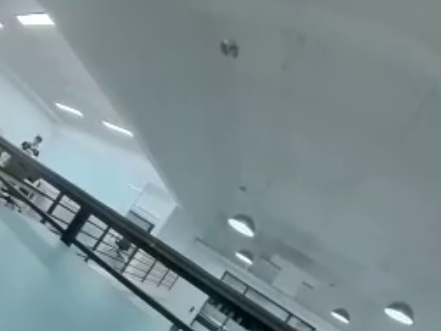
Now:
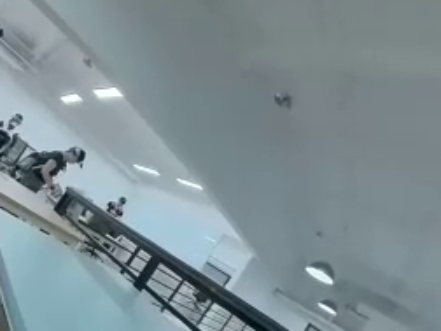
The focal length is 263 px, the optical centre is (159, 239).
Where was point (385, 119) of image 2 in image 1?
[326, 86]
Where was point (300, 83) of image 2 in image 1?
[250, 35]
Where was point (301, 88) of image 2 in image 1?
[250, 41]
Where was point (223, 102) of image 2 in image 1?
[163, 43]
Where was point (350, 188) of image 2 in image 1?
[279, 147]
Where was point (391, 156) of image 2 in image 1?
[323, 122]
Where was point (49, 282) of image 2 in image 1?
out of view
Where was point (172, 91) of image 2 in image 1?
[109, 23]
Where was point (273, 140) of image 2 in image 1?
[209, 91]
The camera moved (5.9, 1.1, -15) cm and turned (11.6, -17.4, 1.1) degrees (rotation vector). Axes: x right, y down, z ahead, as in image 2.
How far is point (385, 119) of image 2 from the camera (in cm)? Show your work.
Match in image 1: (326, 86)
Lens distortion: too large to triangulate
Depth by eye ≈ 218.6 cm
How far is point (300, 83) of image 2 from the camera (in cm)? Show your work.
Match in image 1: (250, 35)
Lens distortion: too large to triangulate
Depth by eye ≈ 253.4 cm
